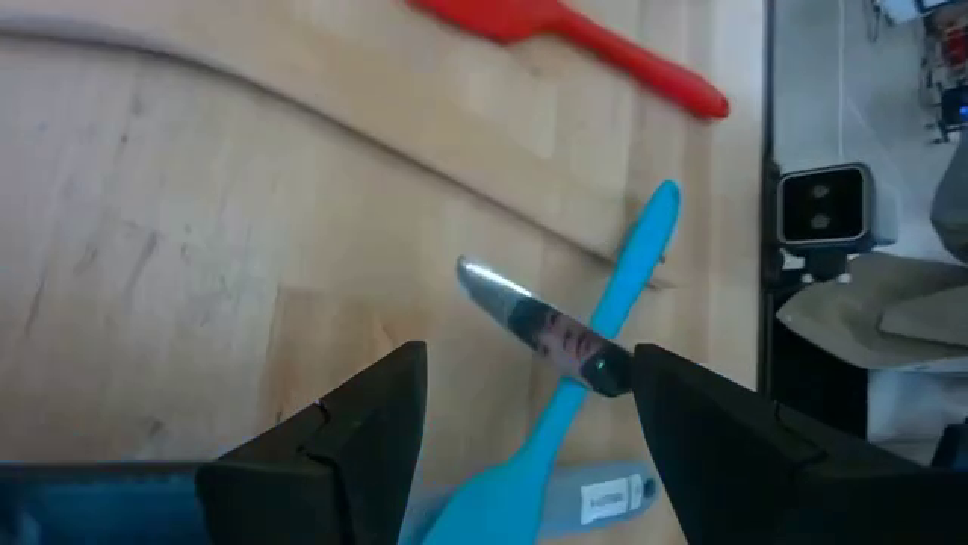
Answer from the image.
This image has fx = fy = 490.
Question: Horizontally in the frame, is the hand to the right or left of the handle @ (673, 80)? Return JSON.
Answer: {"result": "left"}

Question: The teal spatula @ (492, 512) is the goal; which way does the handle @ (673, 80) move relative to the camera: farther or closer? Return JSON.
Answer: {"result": "closer"}

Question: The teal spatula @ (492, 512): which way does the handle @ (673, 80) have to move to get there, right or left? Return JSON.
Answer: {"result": "left"}

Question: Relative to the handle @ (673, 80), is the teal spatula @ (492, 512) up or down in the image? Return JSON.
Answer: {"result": "down"}

